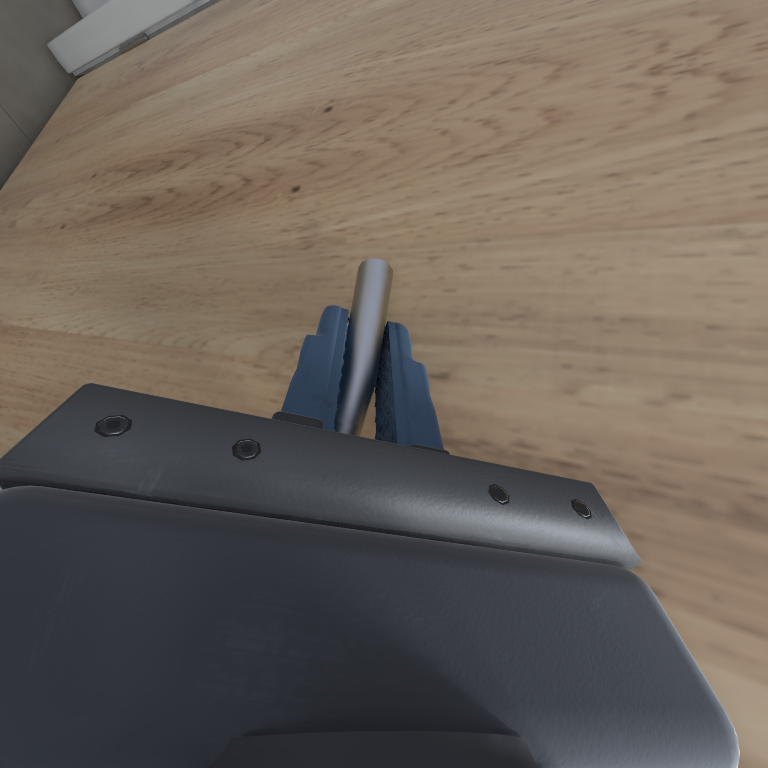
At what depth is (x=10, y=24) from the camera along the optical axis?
684 millimetres

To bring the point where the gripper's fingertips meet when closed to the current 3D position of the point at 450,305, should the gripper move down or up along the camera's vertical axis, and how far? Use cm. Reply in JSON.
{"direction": "up", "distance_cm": 2.3}

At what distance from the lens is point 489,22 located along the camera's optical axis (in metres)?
0.270

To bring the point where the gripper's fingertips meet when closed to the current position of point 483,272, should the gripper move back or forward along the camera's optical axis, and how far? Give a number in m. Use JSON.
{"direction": "forward", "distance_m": 0.043}

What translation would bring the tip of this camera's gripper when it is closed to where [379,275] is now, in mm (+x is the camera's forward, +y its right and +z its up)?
(-6, 8, 25)

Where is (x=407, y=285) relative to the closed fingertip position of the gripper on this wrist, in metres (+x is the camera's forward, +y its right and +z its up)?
(0.060, 0.025, 0.040)

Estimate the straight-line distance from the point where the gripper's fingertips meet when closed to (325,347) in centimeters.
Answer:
4.1

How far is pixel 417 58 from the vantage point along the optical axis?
291 mm

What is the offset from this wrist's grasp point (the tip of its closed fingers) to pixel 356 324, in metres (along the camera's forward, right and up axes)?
(-0.016, -0.001, 0.001)

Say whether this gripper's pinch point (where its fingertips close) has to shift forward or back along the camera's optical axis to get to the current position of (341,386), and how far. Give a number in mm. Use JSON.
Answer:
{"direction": "back", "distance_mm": 26}

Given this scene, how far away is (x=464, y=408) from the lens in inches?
6.71

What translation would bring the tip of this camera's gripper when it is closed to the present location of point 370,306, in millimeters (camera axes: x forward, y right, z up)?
(-14, 4, 9)

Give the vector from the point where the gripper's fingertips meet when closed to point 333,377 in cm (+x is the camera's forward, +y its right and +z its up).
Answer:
(-4.8, -0.6, -2.1)

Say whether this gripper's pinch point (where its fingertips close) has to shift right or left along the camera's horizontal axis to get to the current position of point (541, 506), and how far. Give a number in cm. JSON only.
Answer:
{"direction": "right", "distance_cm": 4.3}

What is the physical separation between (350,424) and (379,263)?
2.93 inches

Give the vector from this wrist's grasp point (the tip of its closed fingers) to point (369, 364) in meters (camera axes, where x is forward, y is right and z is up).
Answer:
(-0.023, 0.004, -0.016)

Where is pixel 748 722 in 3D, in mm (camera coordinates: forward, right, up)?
(103, 115, -107)

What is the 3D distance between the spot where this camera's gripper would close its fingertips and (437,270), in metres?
0.085
